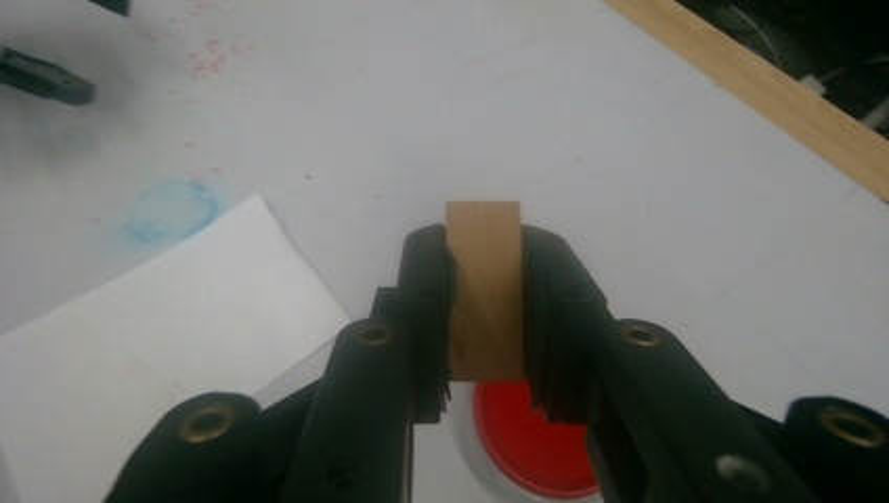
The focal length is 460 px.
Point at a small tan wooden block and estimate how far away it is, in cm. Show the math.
Pixel: (483, 225)
Edge pixels: (483, 201), (486, 379)
Size in pixels = √((486 - 483)² + (379 - 201)²) = 178 px
True size ≈ 3.9 cm
Distance from the camera = focal length × true size / size in pixels = 460 × 3.9 / 178 = 10.1 cm
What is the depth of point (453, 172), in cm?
29.1
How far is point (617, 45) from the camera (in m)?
0.374
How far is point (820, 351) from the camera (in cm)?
24.4
